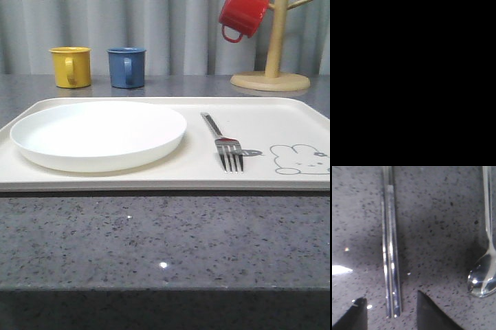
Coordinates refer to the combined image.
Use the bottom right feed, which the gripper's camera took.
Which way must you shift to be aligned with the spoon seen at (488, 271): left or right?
Right, judging by the image.
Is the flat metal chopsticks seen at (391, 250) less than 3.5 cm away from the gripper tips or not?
No
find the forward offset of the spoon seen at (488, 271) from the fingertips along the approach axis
60 mm or so.
